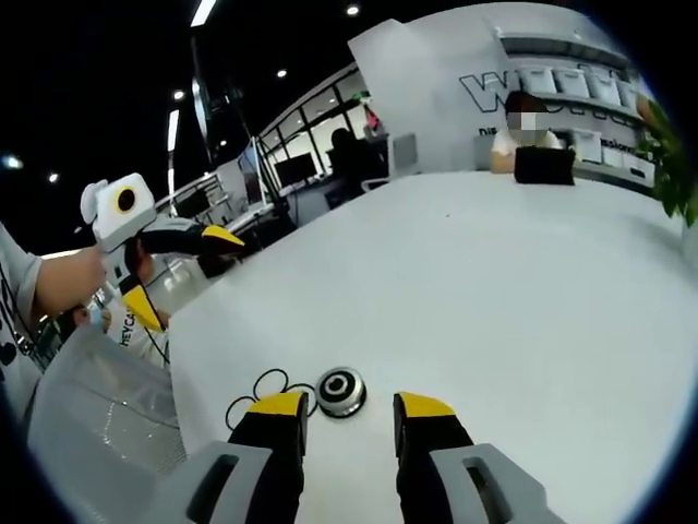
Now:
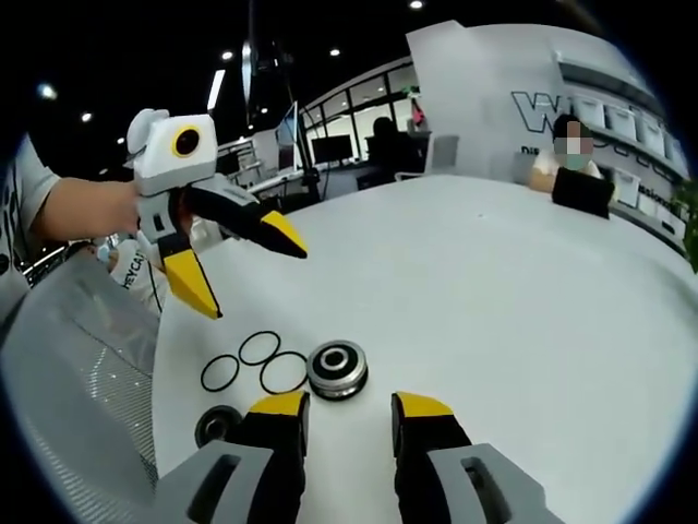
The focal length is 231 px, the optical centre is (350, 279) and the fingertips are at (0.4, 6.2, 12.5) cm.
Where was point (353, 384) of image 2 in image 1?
[354, 402]
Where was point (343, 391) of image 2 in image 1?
[346, 409]
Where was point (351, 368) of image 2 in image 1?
[351, 390]
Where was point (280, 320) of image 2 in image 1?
[278, 354]
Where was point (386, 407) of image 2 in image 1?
[387, 417]
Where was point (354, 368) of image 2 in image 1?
[354, 389]
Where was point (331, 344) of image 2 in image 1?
[331, 372]
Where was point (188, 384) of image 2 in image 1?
[215, 429]
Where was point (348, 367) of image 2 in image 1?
[349, 389]
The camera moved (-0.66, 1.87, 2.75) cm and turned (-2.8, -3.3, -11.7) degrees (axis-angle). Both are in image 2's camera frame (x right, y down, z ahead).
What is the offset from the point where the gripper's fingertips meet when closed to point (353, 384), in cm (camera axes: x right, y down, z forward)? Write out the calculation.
Match in image 1: (354, 402)
Lens distortion: small
Corrected for the turn = (354, 402) rotated by (2.8, 3.3, 11.7) degrees = (344, 388)
Shift in x = 344 - 353 = -9 px, too small to triangulate
Depth ≈ 13.9 cm
Right of the camera ≈ 0.2 cm
Down from the camera ≈ 6.8 cm
From the fingertips = (right, down, depth) - fingertips = (0.2, 6.8, 13.9) - (0.4, 6.2, 12.5) = (-0.2, 0.6, 1.4) cm
Would closing now pinch that exact spot? maybe
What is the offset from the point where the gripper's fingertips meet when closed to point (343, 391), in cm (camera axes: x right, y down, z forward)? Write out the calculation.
Match in image 1: (346, 409)
Lens distortion: too large to triangulate
Depth ≈ 13.8 cm
Right of the camera ≈ -0.5 cm
Down from the camera ≈ 7.3 cm
From the fingertips = (right, down, depth) - fingertips = (-0.5, 7.3, 13.8) - (0.4, 6.2, 12.5) = (-0.9, 1.1, 1.3) cm
Would closing now pinch that exact spot? maybe
